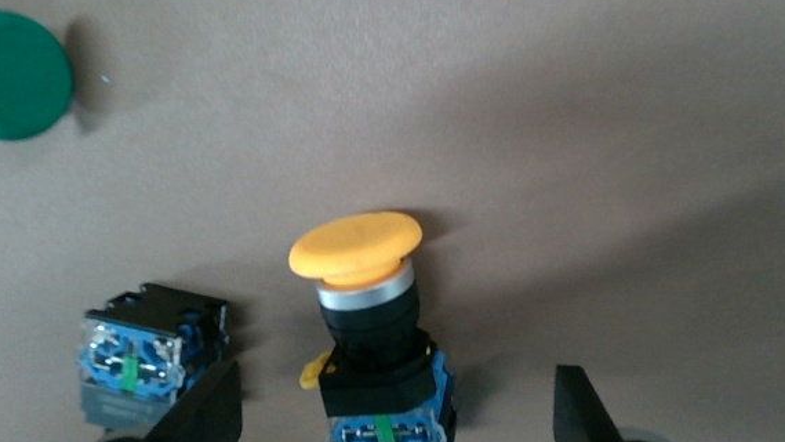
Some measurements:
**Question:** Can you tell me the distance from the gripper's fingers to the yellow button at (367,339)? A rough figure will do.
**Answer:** 0.02 m.

